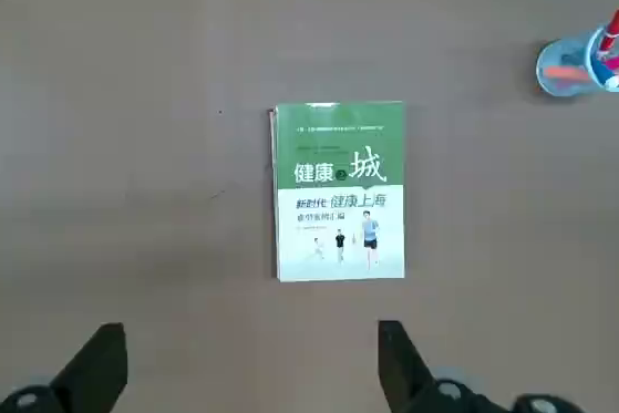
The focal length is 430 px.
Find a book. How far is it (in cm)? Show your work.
Pixel: (338, 152)
Opposite edges: (336, 103), (341, 279)
Apparent span = √((341 - 336)² + (279 - 103)²) = 176 px
True span ≈ 23.7 cm
Depth = focal length · true span / apparent span = 430 · 23.7 / 176 = 57.9 cm
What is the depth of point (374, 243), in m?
0.582
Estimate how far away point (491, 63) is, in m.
0.626
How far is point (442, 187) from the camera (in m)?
0.631
